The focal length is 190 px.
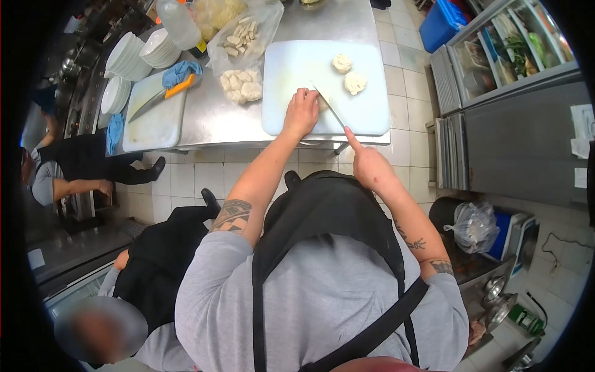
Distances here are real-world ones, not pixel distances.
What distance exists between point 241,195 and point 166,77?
602 mm

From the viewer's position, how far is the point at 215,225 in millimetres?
276

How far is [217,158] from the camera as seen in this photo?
1.374m

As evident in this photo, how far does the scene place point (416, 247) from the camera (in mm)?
340

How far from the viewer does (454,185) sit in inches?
41.03

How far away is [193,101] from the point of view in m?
0.535

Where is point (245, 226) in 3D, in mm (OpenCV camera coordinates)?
(-104, 67, 284)

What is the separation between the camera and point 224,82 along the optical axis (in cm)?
47.1

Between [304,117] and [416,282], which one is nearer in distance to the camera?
[416,282]

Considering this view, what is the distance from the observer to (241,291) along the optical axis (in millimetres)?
167

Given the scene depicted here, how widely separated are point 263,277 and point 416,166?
1.469m

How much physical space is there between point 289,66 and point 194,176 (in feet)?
4.135

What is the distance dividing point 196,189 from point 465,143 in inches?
78.38

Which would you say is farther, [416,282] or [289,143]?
[289,143]

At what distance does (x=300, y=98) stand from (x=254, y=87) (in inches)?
6.31

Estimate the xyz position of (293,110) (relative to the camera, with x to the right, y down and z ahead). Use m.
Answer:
(-0.049, -0.195, 0.485)

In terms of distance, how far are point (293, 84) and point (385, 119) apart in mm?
301

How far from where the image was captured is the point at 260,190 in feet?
1.161

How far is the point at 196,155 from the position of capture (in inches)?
53.03

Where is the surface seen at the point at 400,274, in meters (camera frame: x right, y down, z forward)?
(0.116, 0.118, 0.207)
